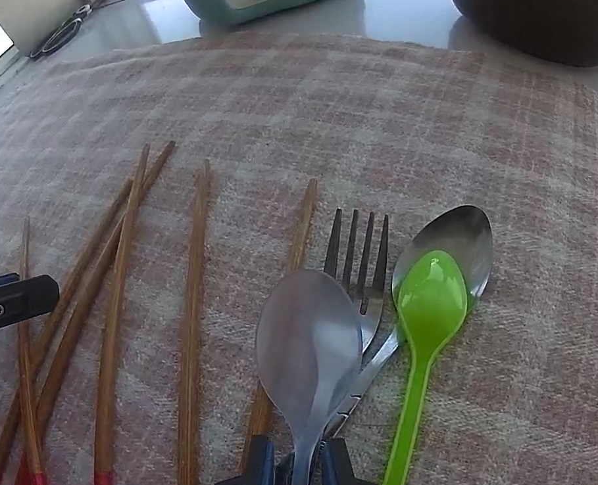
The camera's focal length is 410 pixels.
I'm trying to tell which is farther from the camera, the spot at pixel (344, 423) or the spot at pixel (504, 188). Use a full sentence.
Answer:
Of the spot at pixel (344, 423) and the spot at pixel (504, 188), the camera is farther from the spot at pixel (504, 188).
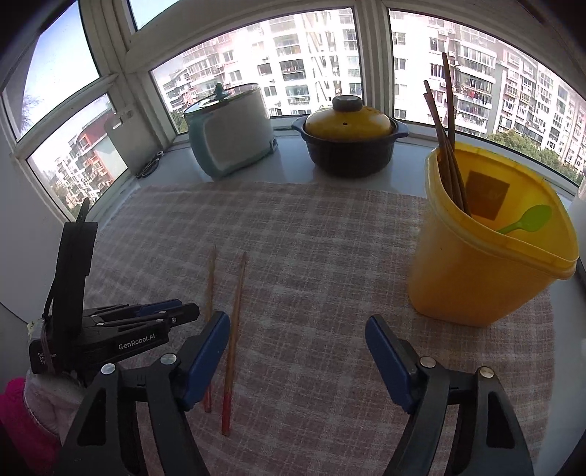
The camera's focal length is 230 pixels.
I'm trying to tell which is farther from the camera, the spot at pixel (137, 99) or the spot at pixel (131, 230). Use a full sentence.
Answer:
Of the spot at pixel (137, 99) and the spot at pixel (131, 230), the camera is farther from the spot at pixel (137, 99).
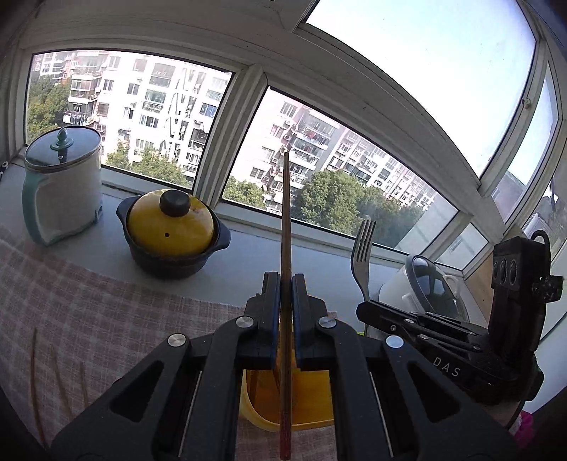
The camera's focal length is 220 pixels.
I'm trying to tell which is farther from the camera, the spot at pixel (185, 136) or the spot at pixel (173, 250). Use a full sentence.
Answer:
Of the spot at pixel (185, 136) and the spot at pixel (173, 250), the camera is farther from the spot at pixel (185, 136).
